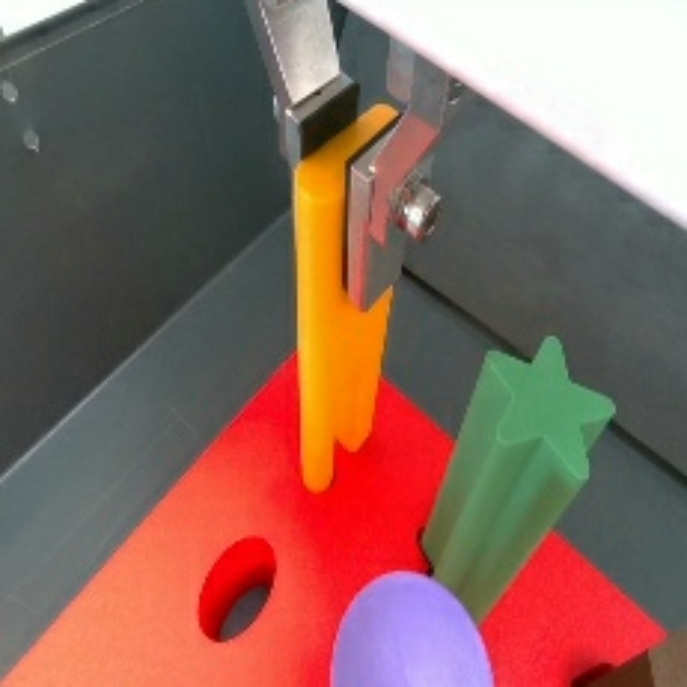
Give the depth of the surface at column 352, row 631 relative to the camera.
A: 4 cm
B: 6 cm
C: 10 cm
C

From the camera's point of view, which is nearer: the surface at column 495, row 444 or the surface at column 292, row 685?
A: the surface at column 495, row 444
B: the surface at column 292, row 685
A

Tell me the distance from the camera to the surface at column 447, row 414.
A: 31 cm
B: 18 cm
A

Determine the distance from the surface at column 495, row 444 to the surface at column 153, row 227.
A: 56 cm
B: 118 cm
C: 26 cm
C

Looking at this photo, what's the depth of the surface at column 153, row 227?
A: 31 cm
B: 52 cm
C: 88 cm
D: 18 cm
A

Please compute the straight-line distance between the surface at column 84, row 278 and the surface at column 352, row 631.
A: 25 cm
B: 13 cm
A

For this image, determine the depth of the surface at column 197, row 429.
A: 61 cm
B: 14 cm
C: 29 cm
C

